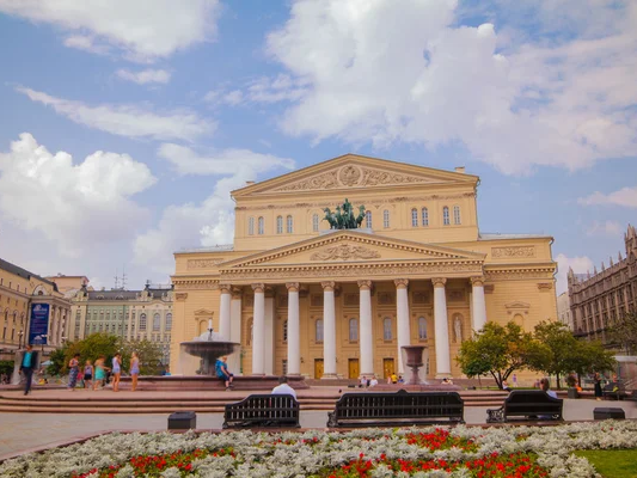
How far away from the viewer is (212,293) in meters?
55.6

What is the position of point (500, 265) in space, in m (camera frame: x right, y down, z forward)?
(14.99, 2.22, 51.22)

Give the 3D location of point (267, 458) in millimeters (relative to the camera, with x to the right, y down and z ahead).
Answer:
(-826, 3523, 9882)

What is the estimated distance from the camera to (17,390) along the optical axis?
25.0m

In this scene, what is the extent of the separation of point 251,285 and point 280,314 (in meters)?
5.09

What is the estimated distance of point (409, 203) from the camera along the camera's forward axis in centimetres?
5529

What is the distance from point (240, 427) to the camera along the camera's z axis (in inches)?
533

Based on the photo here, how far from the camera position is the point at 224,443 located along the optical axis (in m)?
11.0

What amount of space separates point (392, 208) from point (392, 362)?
13.6m

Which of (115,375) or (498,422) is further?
(115,375)

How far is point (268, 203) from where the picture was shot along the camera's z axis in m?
57.8

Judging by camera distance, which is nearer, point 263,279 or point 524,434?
point 524,434

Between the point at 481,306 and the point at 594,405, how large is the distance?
22.6 meters

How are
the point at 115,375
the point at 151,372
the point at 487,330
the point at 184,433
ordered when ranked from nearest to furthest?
the point at 184,433
the point at 115,375
the point at 487,330
the point at 151,372

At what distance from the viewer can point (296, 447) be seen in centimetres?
1056

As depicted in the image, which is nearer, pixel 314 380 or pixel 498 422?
pixel 498 422

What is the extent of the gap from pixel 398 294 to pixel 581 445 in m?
37.1

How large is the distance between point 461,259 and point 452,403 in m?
34.0

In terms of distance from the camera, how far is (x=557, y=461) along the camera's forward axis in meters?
9.15

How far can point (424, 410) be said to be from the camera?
14.3 m

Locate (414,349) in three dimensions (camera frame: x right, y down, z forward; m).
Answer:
(4.36, 5.05, 28.23)

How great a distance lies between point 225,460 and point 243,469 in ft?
2.01

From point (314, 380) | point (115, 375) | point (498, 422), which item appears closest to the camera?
point (498, 422)
